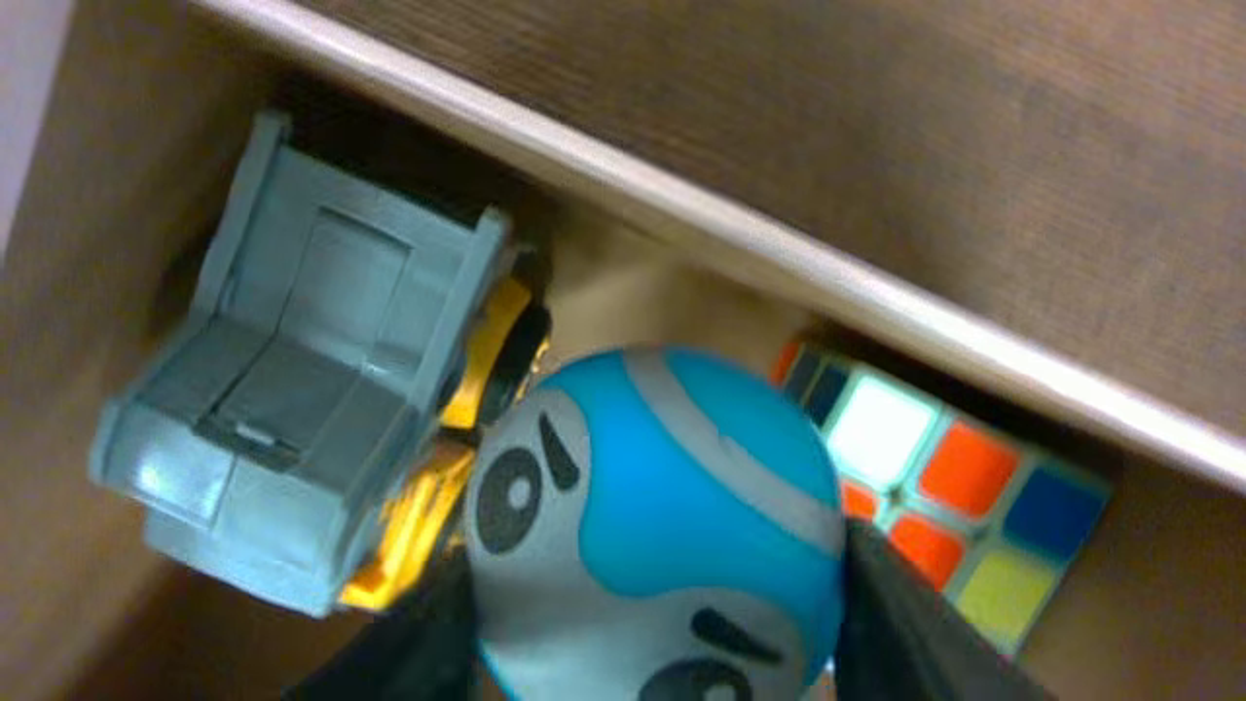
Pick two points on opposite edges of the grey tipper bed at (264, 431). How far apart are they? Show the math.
Real size ≈ 7.6 cm
Edge pixels: (195, 567), (388, 191)
Size in pixels = sqrt((388 - 195)^2 + (567 - 191)^2) = 423 px
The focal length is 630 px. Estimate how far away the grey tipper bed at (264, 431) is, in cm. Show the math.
Depth = focal length * real size / size in pixels = 630 * 7.6 / 423 = 11.3 cm
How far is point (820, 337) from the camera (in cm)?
17.1
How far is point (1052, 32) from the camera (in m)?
0.163
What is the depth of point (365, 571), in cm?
12.9
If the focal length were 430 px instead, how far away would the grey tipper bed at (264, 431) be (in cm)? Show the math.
Depth = focal length * real size / size in pixels = 430 * 7.6 / 423 = 7.7 cm
